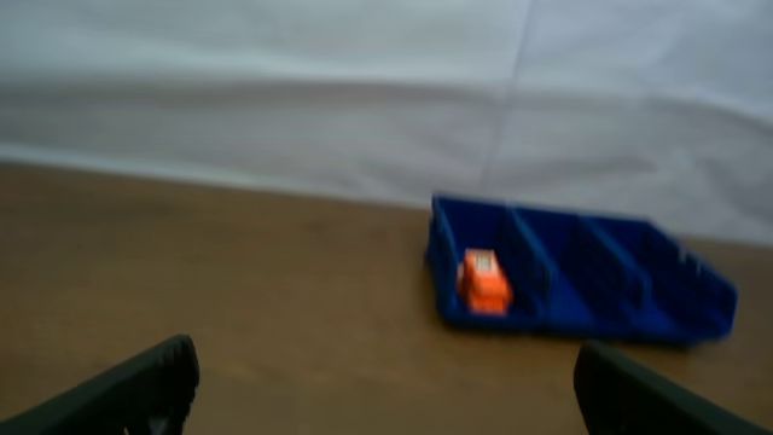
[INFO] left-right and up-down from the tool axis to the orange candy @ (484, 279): 9 centimetres right / 16 centimetres down
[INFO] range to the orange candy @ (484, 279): 39 centimetres
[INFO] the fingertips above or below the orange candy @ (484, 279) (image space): below
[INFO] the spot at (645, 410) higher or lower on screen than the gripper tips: lower
